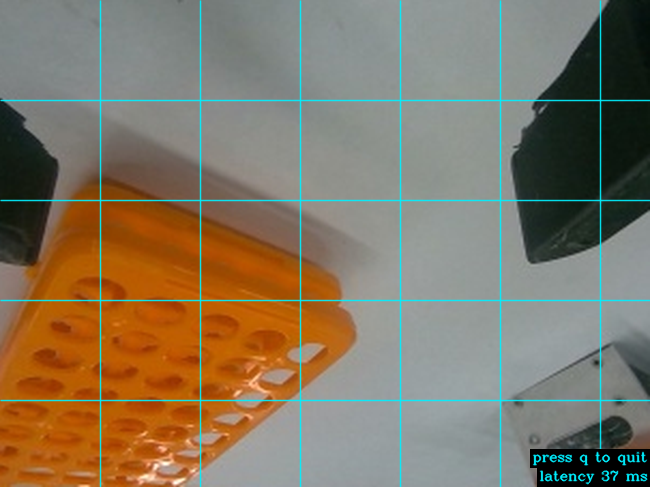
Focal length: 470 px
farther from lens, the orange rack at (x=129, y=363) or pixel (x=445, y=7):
orange rack at (x=129, y=363)
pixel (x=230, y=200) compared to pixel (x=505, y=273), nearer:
pixel (x=230, y=200)
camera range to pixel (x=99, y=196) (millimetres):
168
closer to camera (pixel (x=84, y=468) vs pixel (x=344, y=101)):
pixel (x=344, y=101)
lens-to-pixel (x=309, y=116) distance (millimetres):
178
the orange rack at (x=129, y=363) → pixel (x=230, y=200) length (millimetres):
79
